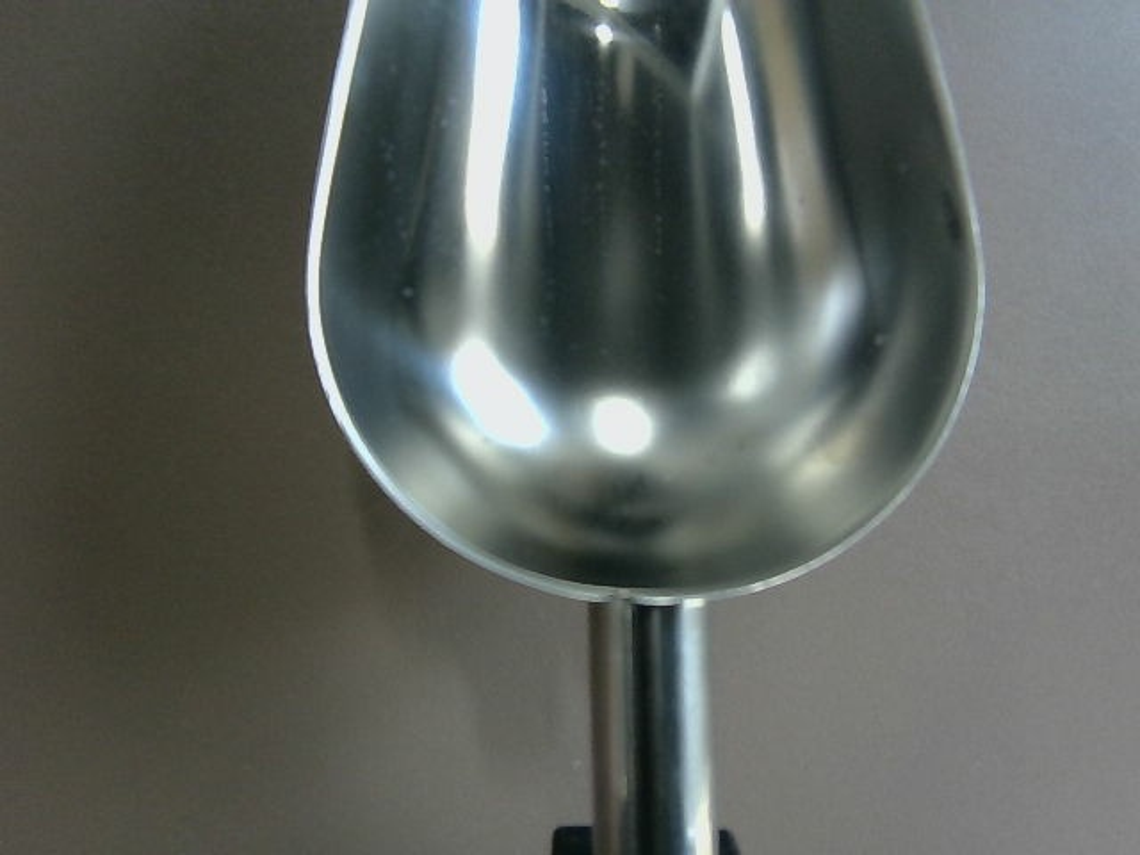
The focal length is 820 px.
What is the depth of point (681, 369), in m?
0.15
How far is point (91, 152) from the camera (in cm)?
16.2
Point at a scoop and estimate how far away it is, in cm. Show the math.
Location: (647, 266)
Endpoints: (341, 426), (948, 426)
Apparent size = 948 - 341 = 607 px
Real size ≈ 10.5 cm
Depth = focal length × real size / apparent size = 820 × 10.5 / 607 = 14.2 cm
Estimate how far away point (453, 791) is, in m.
0.19
